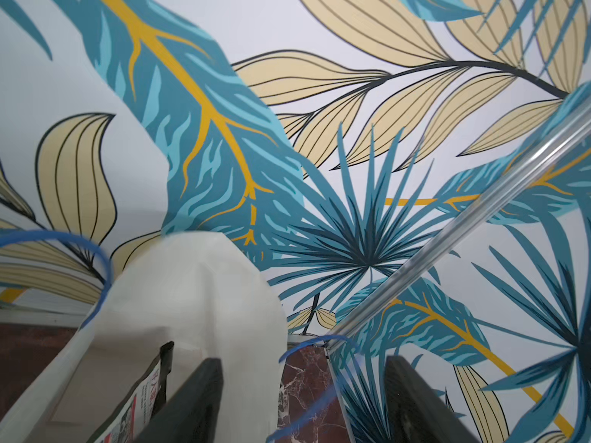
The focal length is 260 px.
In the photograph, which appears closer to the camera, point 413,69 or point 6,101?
point 6,101

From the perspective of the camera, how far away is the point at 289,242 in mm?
486

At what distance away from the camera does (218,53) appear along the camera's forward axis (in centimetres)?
27.7

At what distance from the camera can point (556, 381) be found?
1.275 feet

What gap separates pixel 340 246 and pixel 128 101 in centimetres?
40.7

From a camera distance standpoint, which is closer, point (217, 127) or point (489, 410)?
point (217, 127)

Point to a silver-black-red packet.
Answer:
(134, 410)

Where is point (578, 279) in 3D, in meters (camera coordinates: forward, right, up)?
(0.400, 0.456, -0.087)

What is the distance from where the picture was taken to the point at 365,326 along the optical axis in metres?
0.70

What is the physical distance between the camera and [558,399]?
38.2 centimetres

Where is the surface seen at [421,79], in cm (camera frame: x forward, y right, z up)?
(35.1, 17.5, 18.4)

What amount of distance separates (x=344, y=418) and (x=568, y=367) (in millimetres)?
435

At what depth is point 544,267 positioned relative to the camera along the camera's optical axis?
43.8 centimetres

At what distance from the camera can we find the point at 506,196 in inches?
19.98

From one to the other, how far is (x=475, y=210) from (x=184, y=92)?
0.57m

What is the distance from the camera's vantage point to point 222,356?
32.3cm

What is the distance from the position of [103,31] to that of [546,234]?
0.69 metres
